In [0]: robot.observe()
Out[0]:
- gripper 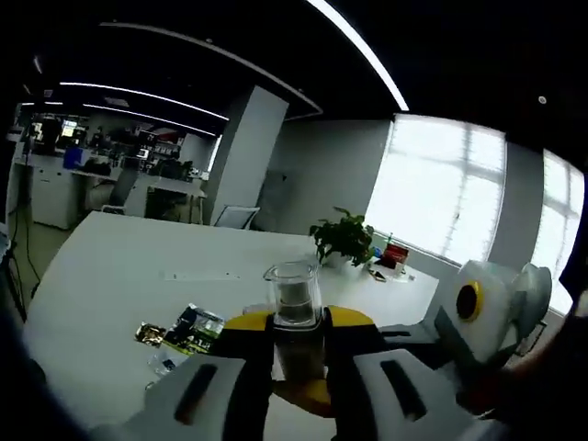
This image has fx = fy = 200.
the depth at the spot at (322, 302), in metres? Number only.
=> 0.67
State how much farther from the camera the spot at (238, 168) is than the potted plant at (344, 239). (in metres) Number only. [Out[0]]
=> 1.86
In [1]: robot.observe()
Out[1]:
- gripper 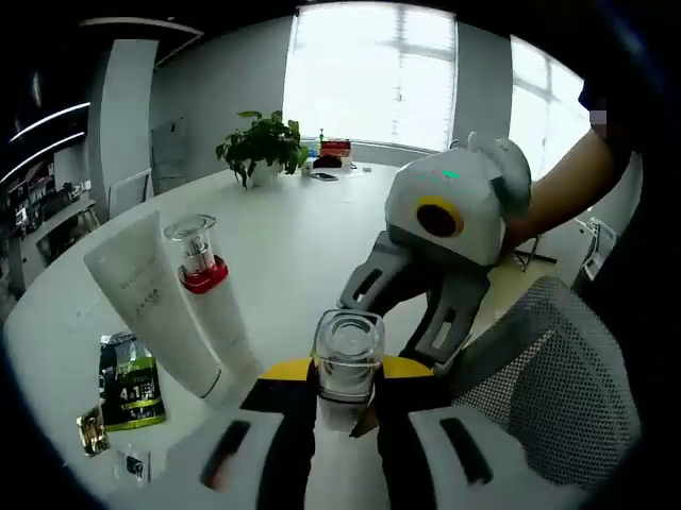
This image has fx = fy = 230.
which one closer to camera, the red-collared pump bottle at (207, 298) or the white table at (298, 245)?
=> red-collared pump bottle
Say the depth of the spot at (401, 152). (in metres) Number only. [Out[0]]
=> 2.33
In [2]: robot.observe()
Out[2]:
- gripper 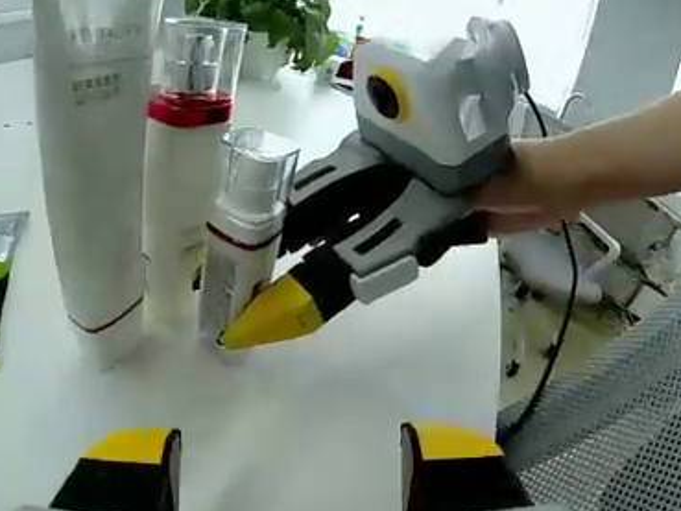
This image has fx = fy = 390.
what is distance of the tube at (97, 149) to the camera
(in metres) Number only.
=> 0.12
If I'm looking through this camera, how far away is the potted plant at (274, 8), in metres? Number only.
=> 0.74
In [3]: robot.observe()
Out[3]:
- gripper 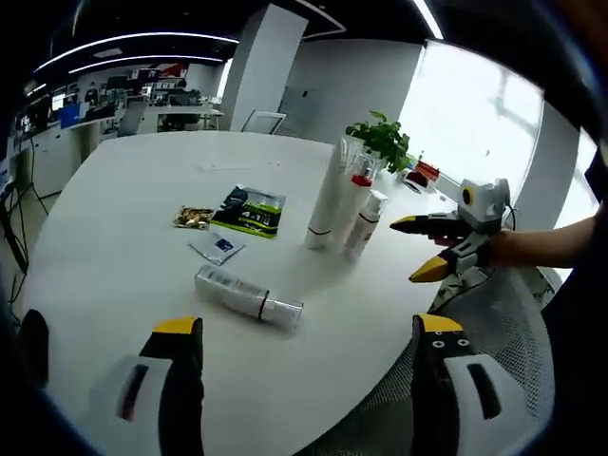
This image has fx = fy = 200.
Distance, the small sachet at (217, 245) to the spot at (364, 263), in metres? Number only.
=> 0.25
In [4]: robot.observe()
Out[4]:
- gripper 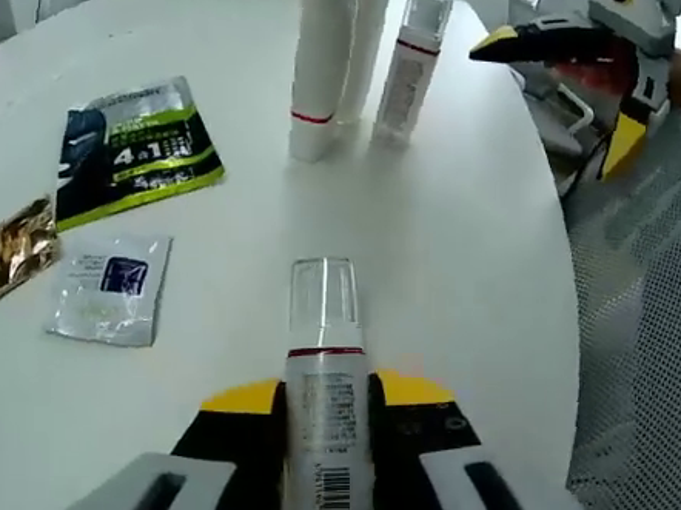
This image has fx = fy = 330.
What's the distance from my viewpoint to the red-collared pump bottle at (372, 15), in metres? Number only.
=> 0.17
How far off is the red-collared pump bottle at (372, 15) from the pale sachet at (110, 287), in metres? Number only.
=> 0.23
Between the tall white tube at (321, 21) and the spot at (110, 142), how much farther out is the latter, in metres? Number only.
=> 0.05
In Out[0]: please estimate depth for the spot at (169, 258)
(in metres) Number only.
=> 0.60
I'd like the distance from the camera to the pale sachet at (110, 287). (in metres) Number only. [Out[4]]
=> 0.13
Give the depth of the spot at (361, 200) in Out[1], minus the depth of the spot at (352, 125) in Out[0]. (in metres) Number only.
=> -2.14
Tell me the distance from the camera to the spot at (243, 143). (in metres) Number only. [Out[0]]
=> 2.78
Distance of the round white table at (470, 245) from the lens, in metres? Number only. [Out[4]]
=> 0.20
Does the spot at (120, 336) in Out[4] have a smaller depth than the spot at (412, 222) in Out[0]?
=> Yes.
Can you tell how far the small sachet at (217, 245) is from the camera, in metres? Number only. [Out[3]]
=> 0.28
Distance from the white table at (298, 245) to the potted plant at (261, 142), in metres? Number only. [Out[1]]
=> 0.54
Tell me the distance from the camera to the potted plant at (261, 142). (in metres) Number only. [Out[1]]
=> 0.74
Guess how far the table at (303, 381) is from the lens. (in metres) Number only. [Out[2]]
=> 0.21
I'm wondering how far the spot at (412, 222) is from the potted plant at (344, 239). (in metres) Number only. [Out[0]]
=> 1.67
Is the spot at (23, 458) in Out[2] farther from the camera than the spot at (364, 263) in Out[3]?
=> No.
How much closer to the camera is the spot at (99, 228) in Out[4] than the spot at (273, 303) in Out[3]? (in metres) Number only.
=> 0.05
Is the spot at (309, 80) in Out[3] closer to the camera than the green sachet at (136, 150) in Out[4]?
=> No.
